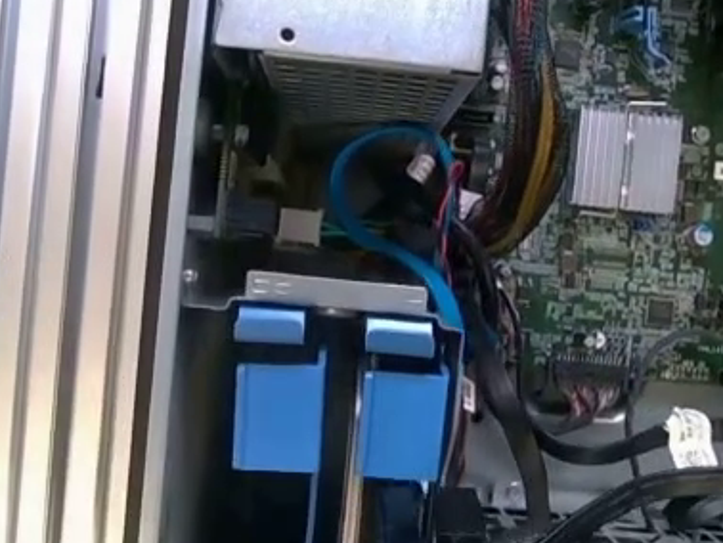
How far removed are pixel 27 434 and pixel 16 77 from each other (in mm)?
160

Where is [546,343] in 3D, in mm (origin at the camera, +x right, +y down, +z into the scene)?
(78, 31, 321)

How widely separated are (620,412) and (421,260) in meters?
0.152

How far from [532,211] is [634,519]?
0.159 m

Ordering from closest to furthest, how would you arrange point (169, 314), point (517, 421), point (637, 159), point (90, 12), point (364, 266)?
1. point (169, 314)
2. point (517, 421)
3. point (364, 266)
4. point (637, 159)
5. point (90, 12)

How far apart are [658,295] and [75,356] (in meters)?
0.258

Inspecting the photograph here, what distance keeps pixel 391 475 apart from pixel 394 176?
4.44 inches

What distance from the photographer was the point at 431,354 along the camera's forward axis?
180 millimetres

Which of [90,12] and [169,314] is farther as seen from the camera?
[90,12]

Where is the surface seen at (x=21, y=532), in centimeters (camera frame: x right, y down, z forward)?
(-15.4, 11.8, 33.8)

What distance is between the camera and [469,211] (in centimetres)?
26.3

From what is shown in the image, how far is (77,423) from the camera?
339 mm

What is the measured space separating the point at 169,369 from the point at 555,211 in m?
0.201

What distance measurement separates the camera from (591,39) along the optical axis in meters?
0.320

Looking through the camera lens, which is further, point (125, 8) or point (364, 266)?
point (125, 8)

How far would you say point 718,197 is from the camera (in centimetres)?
32.2

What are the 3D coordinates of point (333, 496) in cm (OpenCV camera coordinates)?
(-0.7, 6.0, 19.9)

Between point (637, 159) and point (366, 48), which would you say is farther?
point (637, 159)

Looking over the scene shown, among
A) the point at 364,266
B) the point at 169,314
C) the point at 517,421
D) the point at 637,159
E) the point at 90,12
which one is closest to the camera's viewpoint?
the point at 169,314

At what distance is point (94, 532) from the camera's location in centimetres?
33.9

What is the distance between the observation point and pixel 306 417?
0.601 feet

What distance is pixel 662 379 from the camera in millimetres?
323

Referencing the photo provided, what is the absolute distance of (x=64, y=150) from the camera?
0.339 meters
